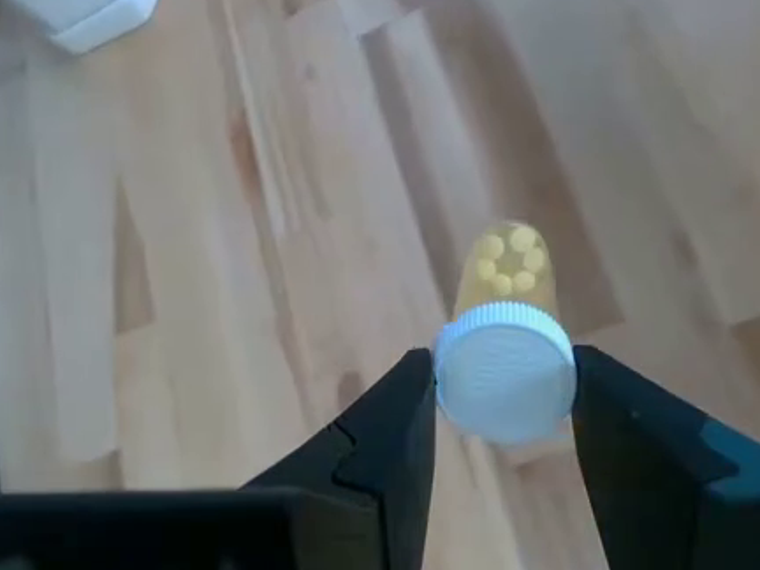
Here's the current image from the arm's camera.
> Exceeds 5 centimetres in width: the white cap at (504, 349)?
No.
